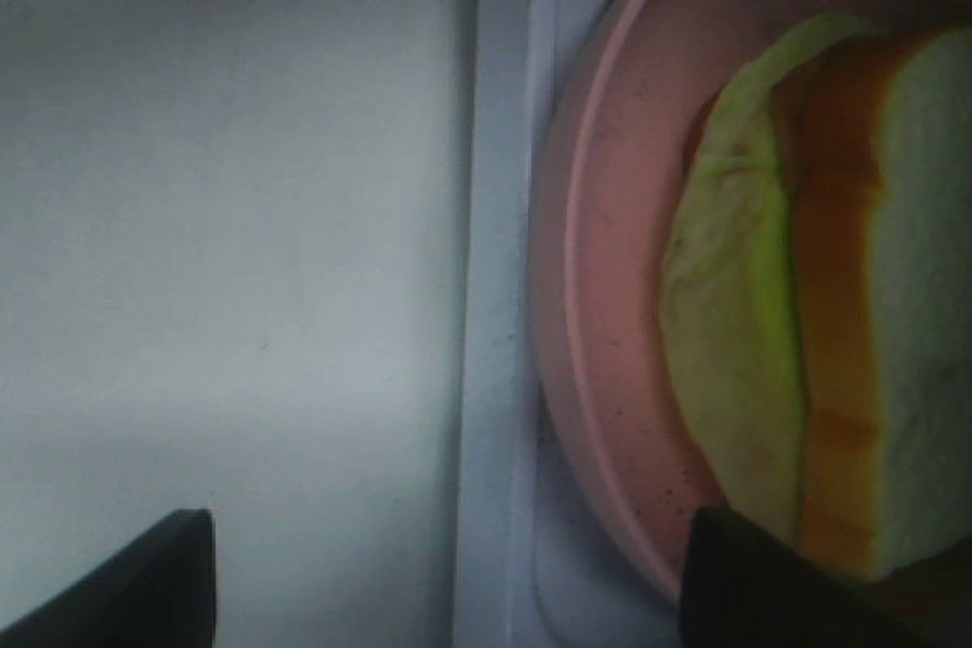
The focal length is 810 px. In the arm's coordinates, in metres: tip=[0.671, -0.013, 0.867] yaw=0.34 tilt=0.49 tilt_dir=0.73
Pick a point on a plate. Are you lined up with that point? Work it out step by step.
Plate: pixel (616, 324)
Where the gripper would land: (252, 398)
Error right in the image ≈ 0.076 m
Error up in the image ≈ 0.024 m
Image right, in the arm's axes = (cos(yaw), sin(yaw)) = (cos(0.34), sin(0.34)) = (0.943, 0.333)
Image up, in the arm's axes = (-sin(yaw), cos(yaw)) = (-0.333, 0.943)
Move = error right × image right + error up × image up = 0.076 × (0.943, 0.333) + 0.024 × (-0.333, 0.943) = (0.064, 0.048) m
Goal = tip + move = (0.671, -0.013) + (0.064, 0.048) = (0.735, 0.035) m
Distance to move = √(0.064² + 0.048²) = 0.080 m
Lined up (within 0.02 m)? 0.080 ≥ 0.02, so no
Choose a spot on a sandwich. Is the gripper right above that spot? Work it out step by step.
Sandwich: pixel (810, 324)
Where the gripper would land: (252, 398)
Error right in the image ≈ 0.111 m
Error up in the image ≈ 0.026 m
Image right, in the arm's axes = (cos(yaw), sin(yaw)) = (cos(0.34), sin(0.34)) = (0.943, 0.333)
Image up, in the arm's axes = (-sin(yaw), cos(yaw)) = (-0.333, 0.943)
Move = error right × image right + error up × image up = 0.111 × (0.943, 0.333) + 0.026 × (-0.333, 0.943) = (0.096, 0.061) m
Goal = tip + move = (0.671, -0.013) + (0.096, 0.061) = (0.767, 0.048) m
Distance to move = √(0.096² + 0.061²) = 0.114 m
Lined up (within 0.02 m)? 0.114 ≥ 0.02, so no
